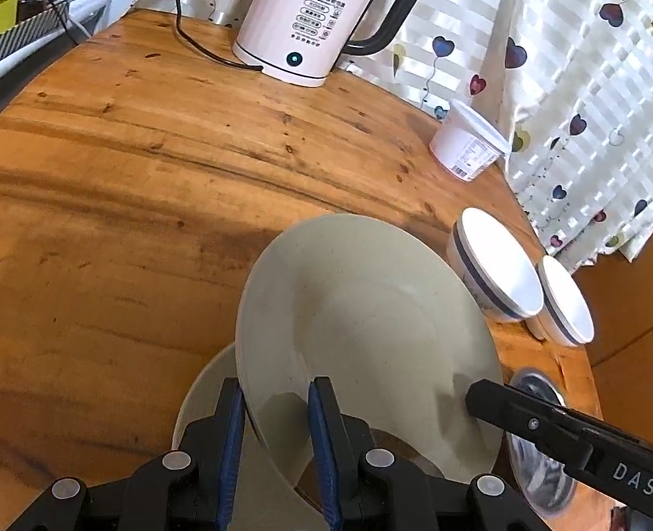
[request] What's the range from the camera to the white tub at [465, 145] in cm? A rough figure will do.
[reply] 49 cm
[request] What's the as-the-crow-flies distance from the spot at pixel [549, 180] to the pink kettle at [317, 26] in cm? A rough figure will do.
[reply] 84 cm
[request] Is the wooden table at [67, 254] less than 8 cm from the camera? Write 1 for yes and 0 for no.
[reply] 0
